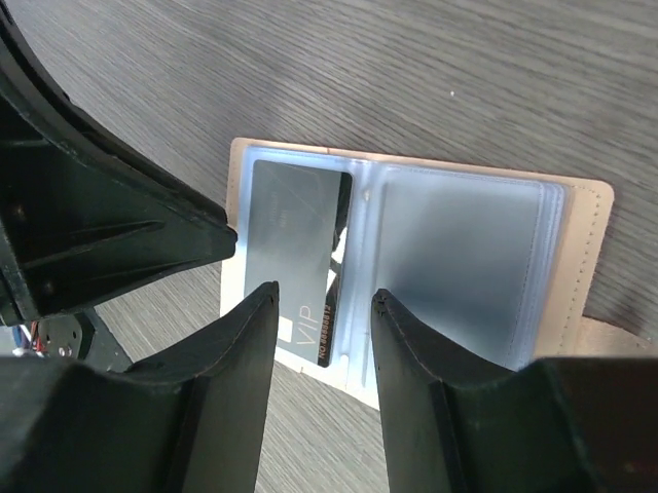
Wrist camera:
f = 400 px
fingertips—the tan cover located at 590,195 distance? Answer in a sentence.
The tan cover located at 590,195 is 9.2 cm away.
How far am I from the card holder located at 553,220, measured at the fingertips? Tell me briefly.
Something like 8.1 cm.
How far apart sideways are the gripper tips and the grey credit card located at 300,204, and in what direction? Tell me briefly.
Should be 1.1 cm left.
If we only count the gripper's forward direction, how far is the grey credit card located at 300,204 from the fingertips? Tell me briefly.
About 4.8 cm along the axis.
